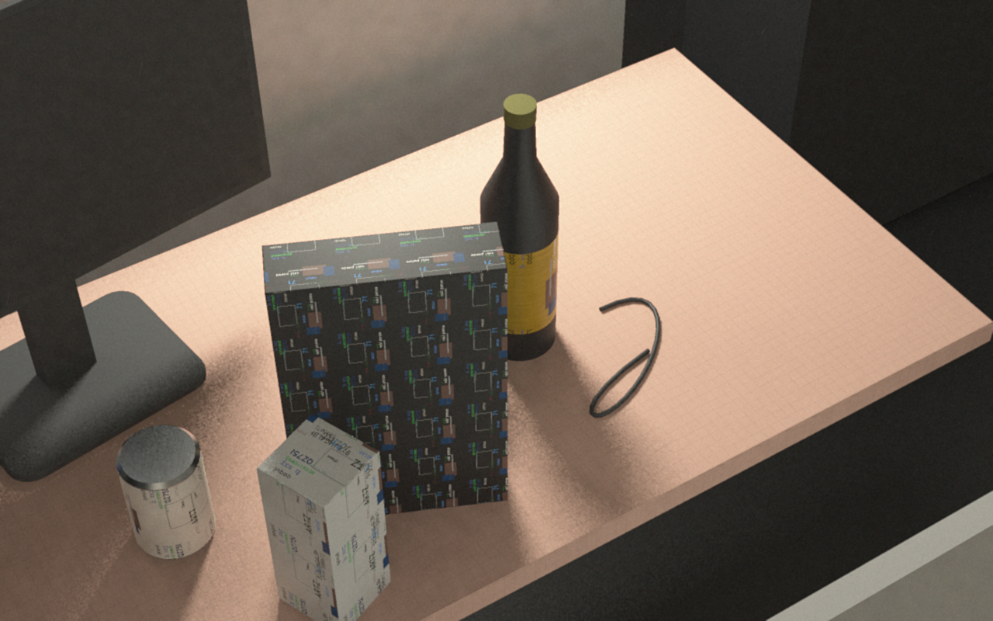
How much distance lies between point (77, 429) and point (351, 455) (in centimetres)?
38.1

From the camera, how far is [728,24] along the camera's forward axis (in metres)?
2.660

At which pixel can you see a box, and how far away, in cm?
[326, 522], 132.6 cm

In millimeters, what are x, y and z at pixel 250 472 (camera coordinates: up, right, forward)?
(-155, -235, 1574)

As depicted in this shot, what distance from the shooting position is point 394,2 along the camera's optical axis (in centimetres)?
190.9

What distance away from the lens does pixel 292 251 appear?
1.346 meters

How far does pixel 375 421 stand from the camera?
1441 mm

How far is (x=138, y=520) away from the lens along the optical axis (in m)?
1.469

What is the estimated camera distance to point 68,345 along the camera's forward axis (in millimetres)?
1623

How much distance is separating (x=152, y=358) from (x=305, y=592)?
35.5 cm

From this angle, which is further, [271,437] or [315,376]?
[271,437]

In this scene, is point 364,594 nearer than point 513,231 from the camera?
Yes

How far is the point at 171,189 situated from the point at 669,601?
113.3cm

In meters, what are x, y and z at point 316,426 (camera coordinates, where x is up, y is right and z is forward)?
(-0.097, -0.150, 1.372)

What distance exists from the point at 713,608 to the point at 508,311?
3.065 ft

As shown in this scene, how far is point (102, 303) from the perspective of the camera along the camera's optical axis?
5.645ft

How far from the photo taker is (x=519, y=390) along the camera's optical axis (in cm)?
164.6

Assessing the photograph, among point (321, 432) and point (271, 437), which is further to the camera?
point (271, 437)
